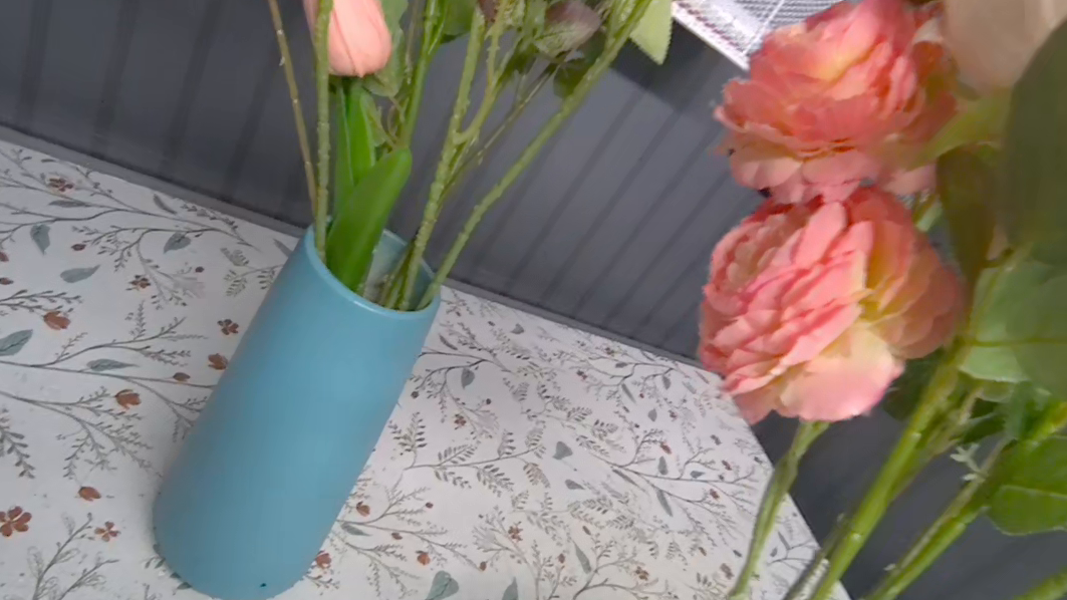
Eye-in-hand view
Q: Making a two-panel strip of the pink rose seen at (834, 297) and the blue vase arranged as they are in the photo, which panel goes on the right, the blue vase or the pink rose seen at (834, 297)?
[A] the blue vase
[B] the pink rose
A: B
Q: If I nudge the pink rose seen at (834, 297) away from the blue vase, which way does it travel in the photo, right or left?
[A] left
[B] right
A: B
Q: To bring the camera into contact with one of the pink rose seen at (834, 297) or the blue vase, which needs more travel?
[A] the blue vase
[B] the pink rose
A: A
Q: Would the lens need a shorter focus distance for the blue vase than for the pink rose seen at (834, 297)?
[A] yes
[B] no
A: B
